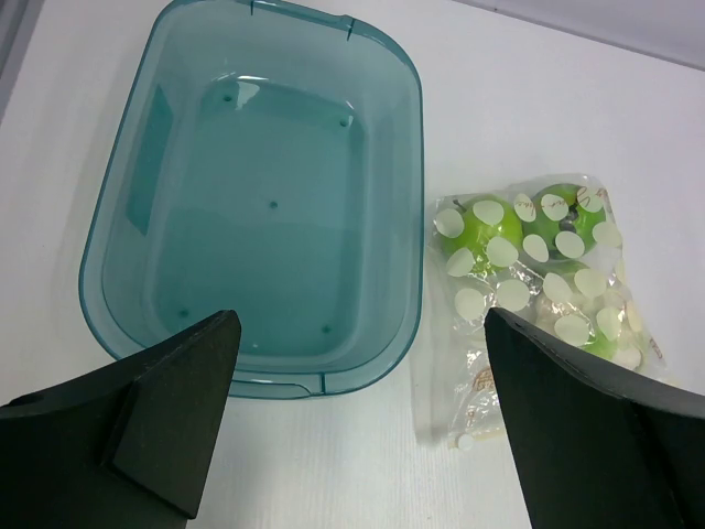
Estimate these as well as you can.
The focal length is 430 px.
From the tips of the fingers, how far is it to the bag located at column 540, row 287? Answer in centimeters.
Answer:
29.1 cm
